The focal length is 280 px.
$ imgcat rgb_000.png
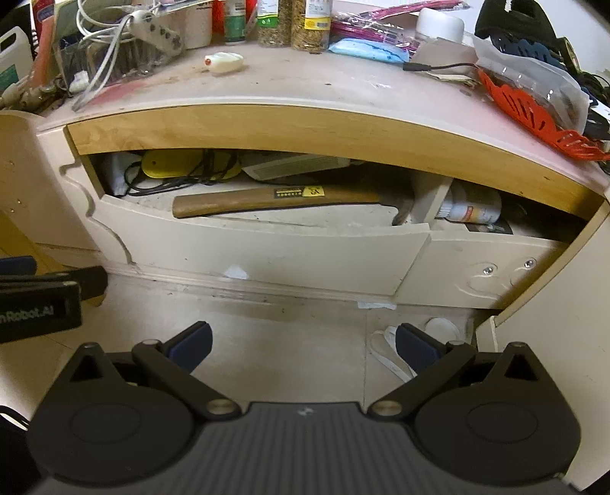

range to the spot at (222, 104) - 218 mm
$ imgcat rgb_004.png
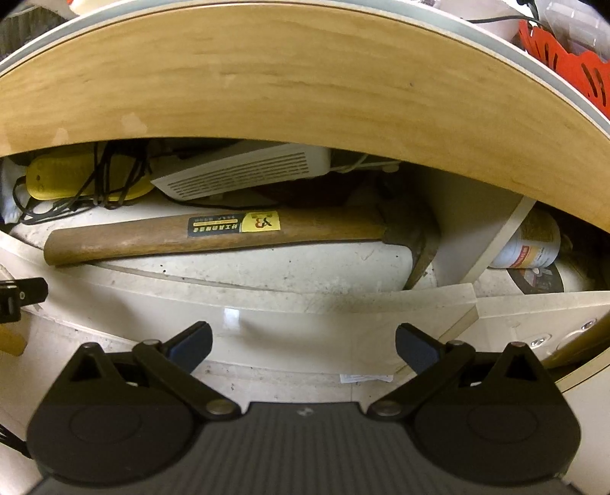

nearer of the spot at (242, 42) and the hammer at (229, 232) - The spot at (242, 42)
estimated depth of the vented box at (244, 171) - 198 mm
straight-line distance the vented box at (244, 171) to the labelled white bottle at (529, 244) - 244 mm
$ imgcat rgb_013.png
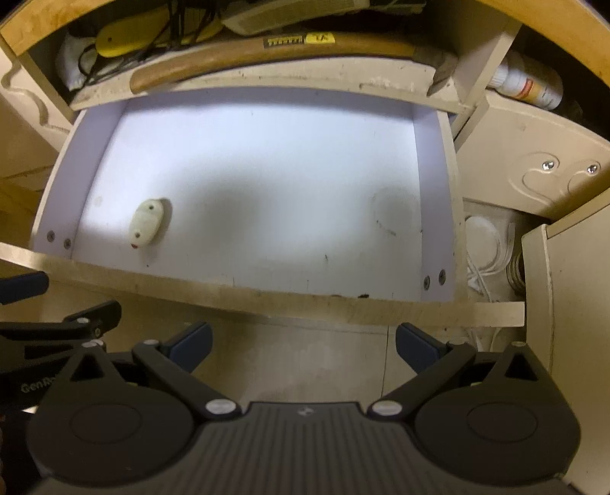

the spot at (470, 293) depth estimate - 345 mm
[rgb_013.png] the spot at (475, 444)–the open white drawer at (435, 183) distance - 245 mm
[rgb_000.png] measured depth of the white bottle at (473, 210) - 339 mm
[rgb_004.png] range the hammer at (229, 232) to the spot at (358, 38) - 149 mm
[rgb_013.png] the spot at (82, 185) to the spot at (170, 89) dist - 169 mm
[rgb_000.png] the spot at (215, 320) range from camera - 470 mm
